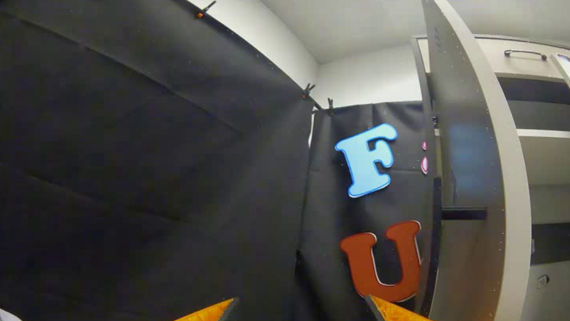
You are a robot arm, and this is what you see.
what's the real distance point column 173, row 114 to point column 226, row 163
Tell me briefly.
Approximately 9.9 inches.
Give me the range from the camera to point column 371, row 273. Tell me briefly.
It's 34.1 inches away.
Distance of point column 173, row 114 from the lens? Tell me briefly.
Estimated at 24.8 inches.
closer one? point column 356, row 203 / point column 214, row 204
Tell me briefly.
Point column 214, row 204, by the look of it.
